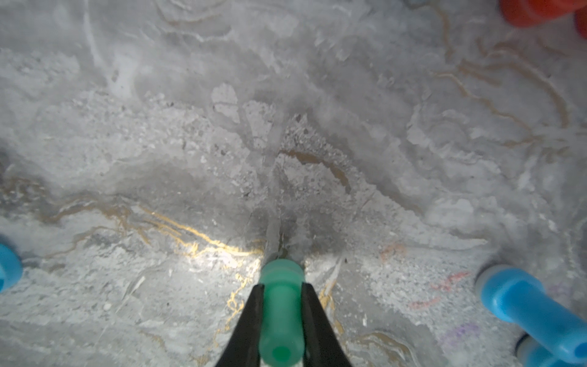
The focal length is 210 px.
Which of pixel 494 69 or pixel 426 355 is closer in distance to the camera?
pixel 494 69

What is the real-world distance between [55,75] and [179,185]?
0.222 ft

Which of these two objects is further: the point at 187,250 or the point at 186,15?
the point at 187,250

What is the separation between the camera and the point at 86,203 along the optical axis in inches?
4.06

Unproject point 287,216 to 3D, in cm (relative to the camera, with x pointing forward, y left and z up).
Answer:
(10.5, -0.1, -1.7)

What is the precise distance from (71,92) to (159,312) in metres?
0.113

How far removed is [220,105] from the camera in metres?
0.093

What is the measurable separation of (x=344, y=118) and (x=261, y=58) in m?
0.044

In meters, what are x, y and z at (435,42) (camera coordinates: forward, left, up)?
(0.088, -0.065, 0.055)

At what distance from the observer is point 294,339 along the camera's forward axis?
75mm

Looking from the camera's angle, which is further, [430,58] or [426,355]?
[426,355]

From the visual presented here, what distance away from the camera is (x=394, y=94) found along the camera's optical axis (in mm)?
93

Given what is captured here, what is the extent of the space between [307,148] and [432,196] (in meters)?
0.068

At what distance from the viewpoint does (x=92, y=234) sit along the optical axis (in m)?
0.107

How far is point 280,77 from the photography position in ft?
0.298

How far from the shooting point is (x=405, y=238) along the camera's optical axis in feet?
0.355

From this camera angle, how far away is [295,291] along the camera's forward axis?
0.093 m

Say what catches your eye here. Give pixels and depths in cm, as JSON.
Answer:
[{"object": "marble table", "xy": [190, 143], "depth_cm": 9.7}, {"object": "green stamp", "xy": [281, 321], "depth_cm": 7.8}]
